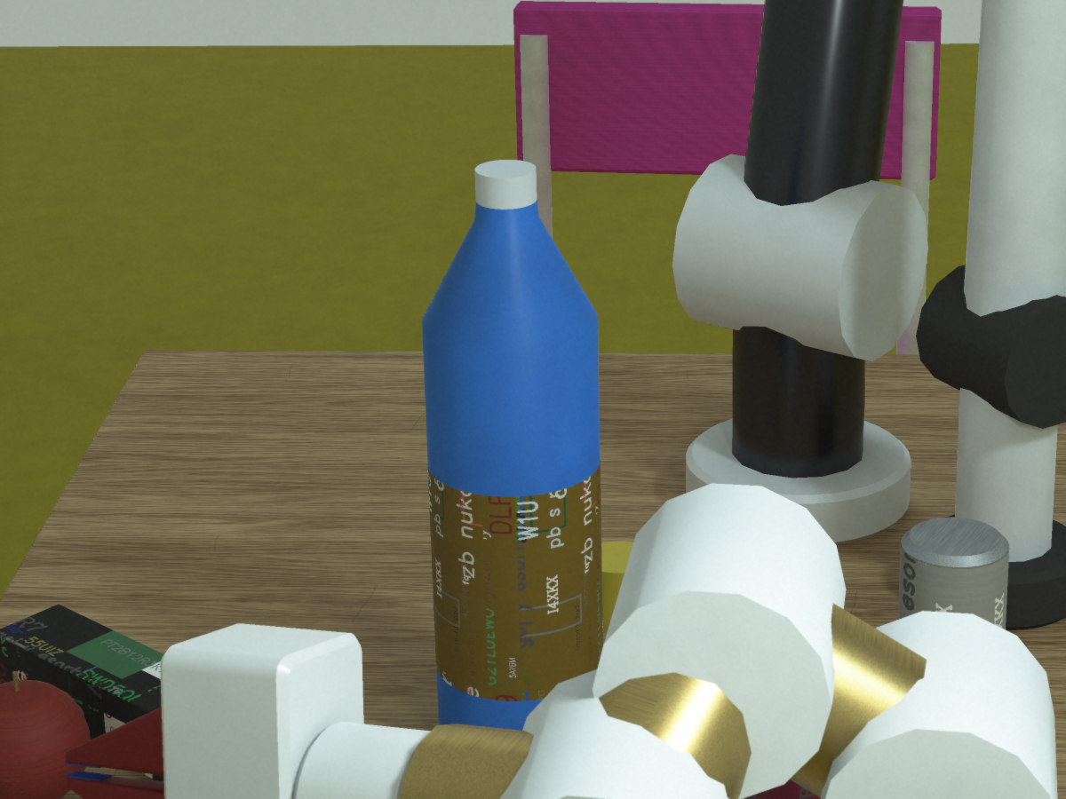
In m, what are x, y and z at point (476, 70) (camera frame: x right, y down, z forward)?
(-0.118, -0.688, 5.623)

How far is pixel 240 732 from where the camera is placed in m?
0.98

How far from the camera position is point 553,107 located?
2700mm

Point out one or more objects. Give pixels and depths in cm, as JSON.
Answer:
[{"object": "bottle", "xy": [512, 462], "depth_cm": 132.5}]

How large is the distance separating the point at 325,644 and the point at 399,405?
854mm

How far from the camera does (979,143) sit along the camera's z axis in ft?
4.76

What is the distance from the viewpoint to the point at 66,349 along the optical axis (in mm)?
4181

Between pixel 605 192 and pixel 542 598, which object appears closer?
pixel 542 598

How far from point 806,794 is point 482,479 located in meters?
0.22

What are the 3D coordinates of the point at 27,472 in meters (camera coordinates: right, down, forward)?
(-0.703, 0.102, 3.743)

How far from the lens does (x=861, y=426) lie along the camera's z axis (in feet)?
5.42

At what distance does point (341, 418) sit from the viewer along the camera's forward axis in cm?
183.3

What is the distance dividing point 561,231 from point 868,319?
3072 millimetres

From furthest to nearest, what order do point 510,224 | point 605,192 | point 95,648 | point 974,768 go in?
1. point 605,192
2. point 95,648
3. point 510,224
4. point 974,768

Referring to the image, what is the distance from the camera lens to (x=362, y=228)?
4.69 meters

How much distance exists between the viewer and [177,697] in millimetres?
996

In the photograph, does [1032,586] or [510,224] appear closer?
[510,224]

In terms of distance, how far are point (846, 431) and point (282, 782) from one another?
2.377 feet
